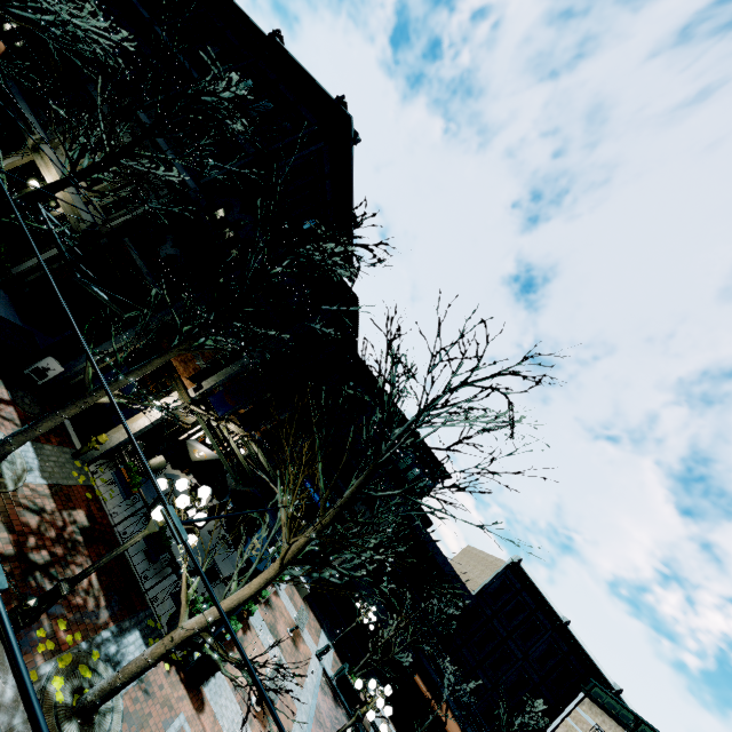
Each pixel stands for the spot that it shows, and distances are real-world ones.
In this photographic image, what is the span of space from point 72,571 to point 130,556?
2.18 meters

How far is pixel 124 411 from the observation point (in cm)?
1548

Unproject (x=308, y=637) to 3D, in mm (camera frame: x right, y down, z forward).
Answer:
(-3011, 14160, 19078)

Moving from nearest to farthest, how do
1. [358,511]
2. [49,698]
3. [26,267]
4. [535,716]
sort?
[49,698], [26,267], [535,716], [358,511]

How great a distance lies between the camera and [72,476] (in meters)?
10.0

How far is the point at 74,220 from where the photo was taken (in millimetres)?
13227

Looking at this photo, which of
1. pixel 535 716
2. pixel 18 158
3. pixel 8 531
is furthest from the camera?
pixel 535 716

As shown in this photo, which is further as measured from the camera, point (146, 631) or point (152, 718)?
point (146, 631)

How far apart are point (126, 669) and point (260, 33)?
23.0 metres

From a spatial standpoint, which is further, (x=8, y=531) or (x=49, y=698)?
(x=8, y=531)

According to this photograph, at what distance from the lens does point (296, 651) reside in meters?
16.7

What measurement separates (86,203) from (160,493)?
16049 mm

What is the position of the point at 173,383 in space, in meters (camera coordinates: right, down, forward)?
(-6.23, 0.57, 11.83)

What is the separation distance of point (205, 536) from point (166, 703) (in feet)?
24.0

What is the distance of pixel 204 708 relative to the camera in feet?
30.4

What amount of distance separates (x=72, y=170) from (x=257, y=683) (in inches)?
481

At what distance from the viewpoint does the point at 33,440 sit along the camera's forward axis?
9.54 meters

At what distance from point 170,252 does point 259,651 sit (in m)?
15.1

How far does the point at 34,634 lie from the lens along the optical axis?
6570 millimetres

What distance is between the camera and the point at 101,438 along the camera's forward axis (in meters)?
10.7

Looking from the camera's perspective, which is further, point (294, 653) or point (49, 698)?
point (294, 653)

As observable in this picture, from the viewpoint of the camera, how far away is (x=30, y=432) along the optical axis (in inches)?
317

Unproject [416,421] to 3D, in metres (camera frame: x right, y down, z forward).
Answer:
(0.93, 1.01, 6.70)
